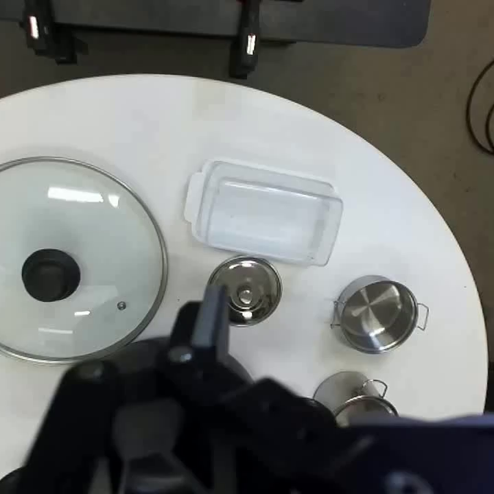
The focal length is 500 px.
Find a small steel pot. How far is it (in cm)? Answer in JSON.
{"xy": [374, 315], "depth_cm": 58.2}
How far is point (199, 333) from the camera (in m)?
0.127
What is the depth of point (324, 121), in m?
0.557
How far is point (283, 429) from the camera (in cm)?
8.6
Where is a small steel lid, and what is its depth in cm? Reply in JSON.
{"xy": [245, 288], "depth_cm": 59.1}
